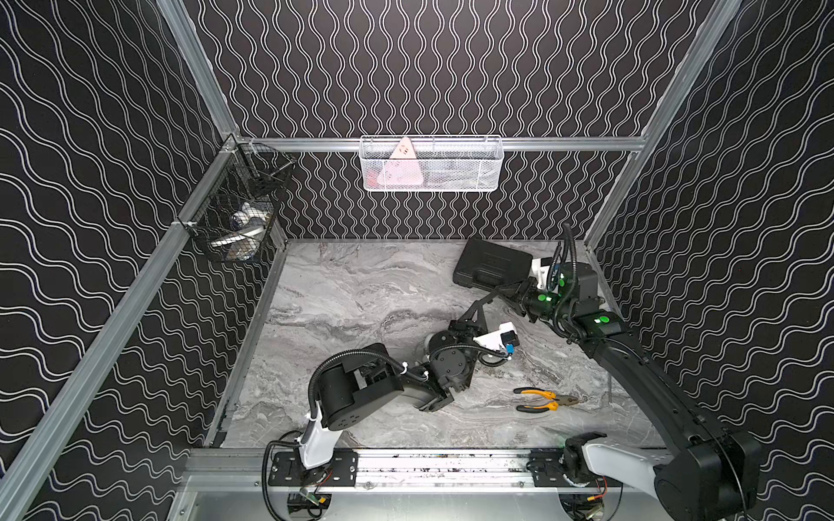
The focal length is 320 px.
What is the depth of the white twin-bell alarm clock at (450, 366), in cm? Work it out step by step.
Actual size ~ 7.7 cm
Edge pixels: (433, 374), (468, 357)
Apparent size = sqrt((468 - 433)**2 + (374 - 357)**2) = 39 px
Distance from the camera = focal length * actual size / apparent size = 320 * 7.7 / 39 = 63.2 cm
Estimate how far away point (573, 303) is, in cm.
59.4
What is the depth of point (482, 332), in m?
0.73
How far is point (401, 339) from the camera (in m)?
0.98
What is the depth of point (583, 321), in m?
0.58
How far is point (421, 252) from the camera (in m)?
1.20
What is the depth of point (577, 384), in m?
0.89
